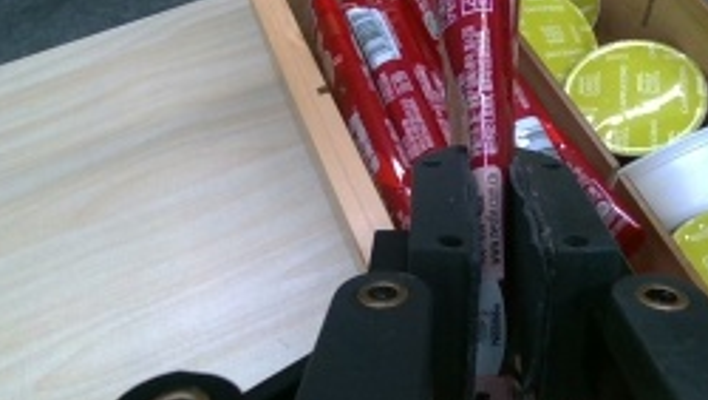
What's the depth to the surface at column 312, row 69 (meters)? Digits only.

0.213

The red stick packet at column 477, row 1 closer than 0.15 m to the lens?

Yes.

